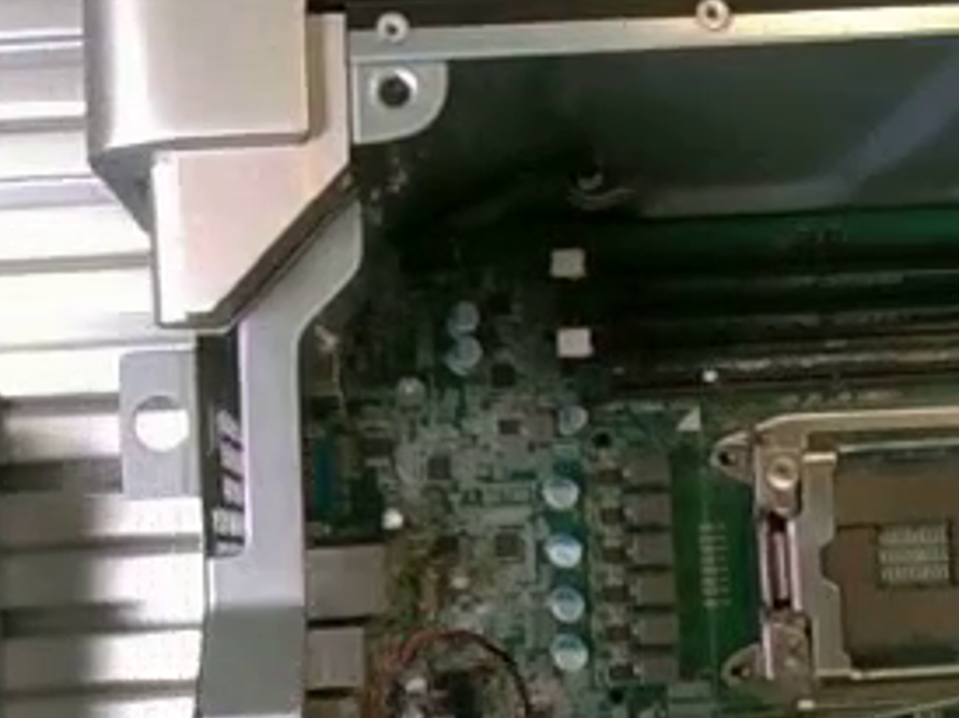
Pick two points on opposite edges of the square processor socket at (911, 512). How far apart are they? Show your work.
Real size ≈ 7.2 cm
Edges: (906, 412), (921, 688)
Size in the image = √((921 − 906)² + (688 − 412)²) = 276 px
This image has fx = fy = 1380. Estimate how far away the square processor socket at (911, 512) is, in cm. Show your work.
Distance = focal length × real size ÷ size in the image = 1380 × 7.2 ÷ 276 = 36.0 cm
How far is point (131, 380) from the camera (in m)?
0.227
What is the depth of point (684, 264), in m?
0.358
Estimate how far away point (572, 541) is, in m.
0.353
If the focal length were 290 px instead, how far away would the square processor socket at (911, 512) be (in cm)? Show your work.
Distance = focal length × real size ÷ size in the image = 290 × 7.2 ÷ 276 = 7.6 cm
